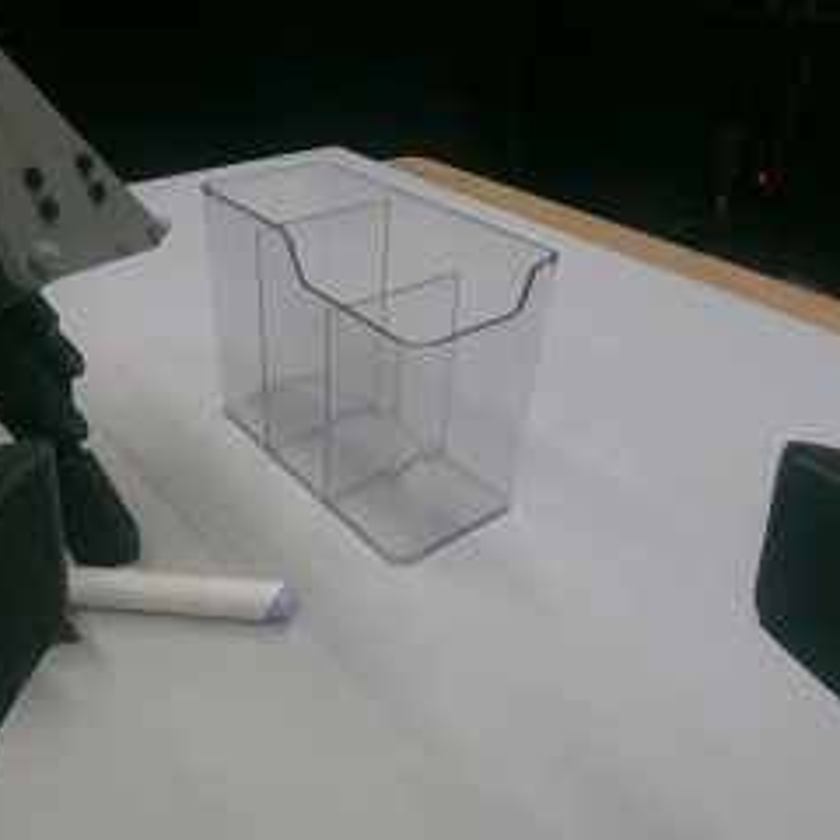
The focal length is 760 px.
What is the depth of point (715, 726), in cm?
21.5
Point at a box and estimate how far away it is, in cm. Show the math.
Position in the image: (334, 246)
Edges: (327, 502), (388, 185)
Size in the image = sqrt((388 - 327)^2 + (502 - 185)^2) = 323 px
Actual size: about 12.4 cm
Depth = focal length * actual size / size in the image = 760 * 12.4 / 323 = 29.2 cm
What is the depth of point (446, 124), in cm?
125.0
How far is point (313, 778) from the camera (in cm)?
19.9
